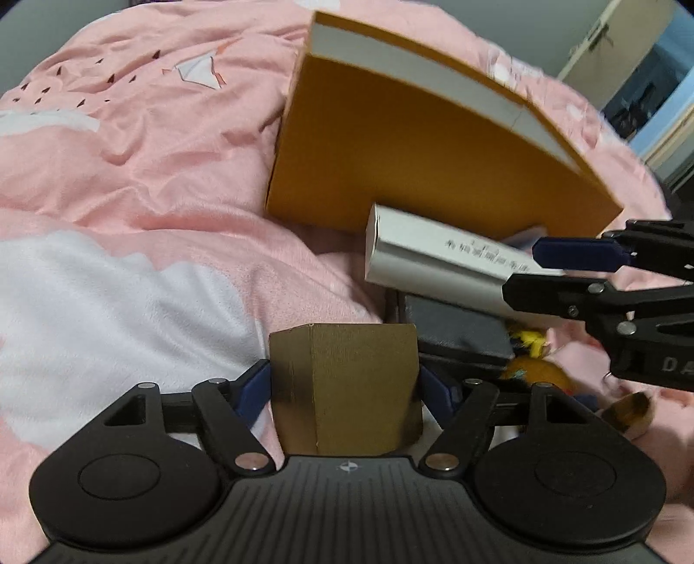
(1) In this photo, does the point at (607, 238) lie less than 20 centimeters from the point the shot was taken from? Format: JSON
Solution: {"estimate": true}
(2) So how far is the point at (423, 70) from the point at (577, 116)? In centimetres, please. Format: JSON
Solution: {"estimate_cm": 83.7}
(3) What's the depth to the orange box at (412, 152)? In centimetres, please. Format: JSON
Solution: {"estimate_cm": 18.2}
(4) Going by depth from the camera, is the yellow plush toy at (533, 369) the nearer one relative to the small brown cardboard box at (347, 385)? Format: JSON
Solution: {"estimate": false}
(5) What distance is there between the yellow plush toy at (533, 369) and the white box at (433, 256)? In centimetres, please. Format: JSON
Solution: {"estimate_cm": 10.6}
